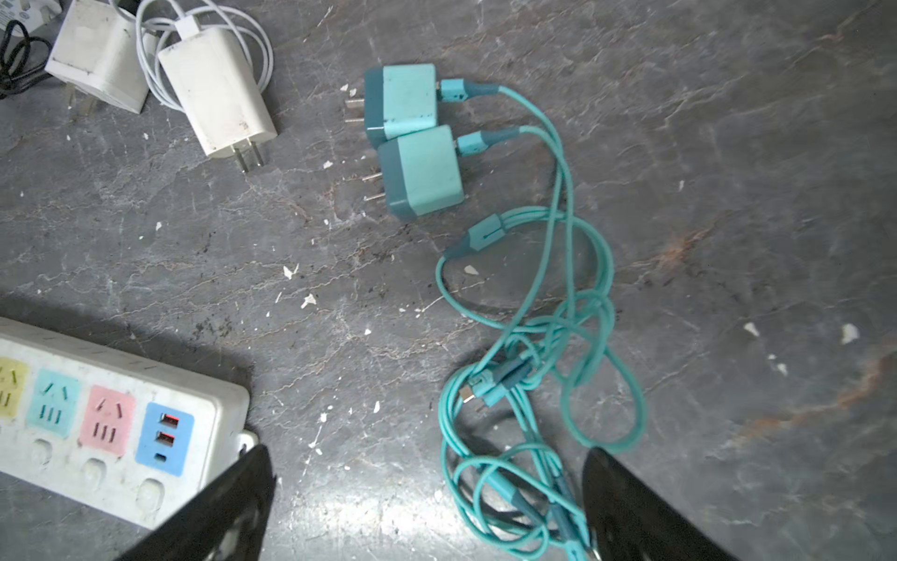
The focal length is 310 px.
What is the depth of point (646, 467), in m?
0.179
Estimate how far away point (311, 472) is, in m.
0.204
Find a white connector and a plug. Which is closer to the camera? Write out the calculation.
White connector: pixel (91, 59), depth ≈ 22.3 cm
Plug: pixel (207, 68), depth ≈ 19.9 cm
Comparison: 19.9 < 22.3
Closer: plug
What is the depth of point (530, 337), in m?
0.185
